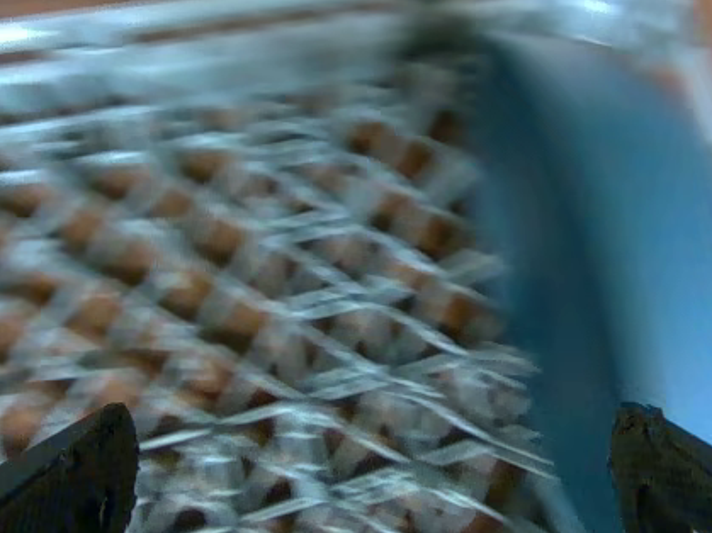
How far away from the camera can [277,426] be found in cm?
32.9

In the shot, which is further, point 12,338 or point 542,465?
point 542,465

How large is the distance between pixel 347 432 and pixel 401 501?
0.173ft

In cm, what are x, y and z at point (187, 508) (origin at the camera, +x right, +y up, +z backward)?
(-9.5, -13.7, -31.5)

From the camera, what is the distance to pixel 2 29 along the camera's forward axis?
0.901 ft

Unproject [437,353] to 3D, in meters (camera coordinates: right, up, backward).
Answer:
(0.052, -0.055, -0.352)

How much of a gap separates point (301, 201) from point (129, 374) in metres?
0.146

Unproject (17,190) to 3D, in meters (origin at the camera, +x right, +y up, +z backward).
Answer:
(-0.203, 0.046, -0.330)

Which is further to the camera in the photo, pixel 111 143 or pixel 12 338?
pixel 111 143

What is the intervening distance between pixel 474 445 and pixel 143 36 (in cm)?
30.8

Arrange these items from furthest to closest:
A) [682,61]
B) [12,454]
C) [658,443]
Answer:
1. [682,61]
2. [12,454]
3. [658,443]

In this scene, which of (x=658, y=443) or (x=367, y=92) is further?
(x=367, y=92)

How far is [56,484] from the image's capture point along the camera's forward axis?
74 millimetres

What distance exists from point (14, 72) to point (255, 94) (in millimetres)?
135

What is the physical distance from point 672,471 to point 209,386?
0.288 meters

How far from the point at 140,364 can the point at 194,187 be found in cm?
11.2

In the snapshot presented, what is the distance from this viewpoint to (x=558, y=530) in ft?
1.118

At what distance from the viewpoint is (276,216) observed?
0.349 metres

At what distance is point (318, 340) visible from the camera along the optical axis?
34.2cm

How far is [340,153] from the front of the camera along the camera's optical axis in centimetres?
36.2

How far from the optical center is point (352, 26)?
0.324 meters

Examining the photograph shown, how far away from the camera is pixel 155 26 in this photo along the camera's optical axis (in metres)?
0.294

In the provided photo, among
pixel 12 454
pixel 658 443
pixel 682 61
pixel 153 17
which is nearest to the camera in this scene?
pixel 658 443
